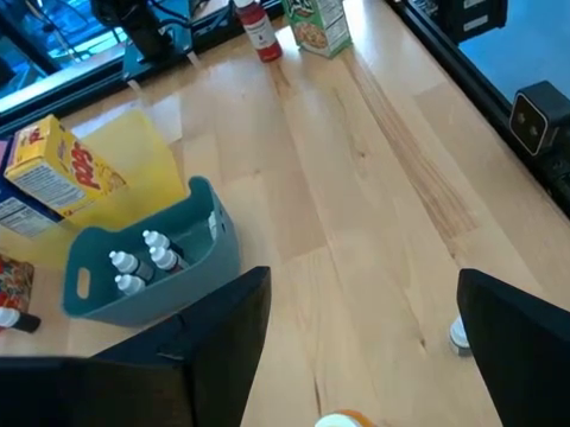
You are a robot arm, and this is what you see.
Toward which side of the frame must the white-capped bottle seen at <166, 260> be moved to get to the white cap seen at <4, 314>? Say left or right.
Left
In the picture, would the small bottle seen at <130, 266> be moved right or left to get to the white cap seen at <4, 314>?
Left
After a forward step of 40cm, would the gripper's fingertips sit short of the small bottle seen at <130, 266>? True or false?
False
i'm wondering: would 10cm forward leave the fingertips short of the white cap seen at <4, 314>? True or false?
True
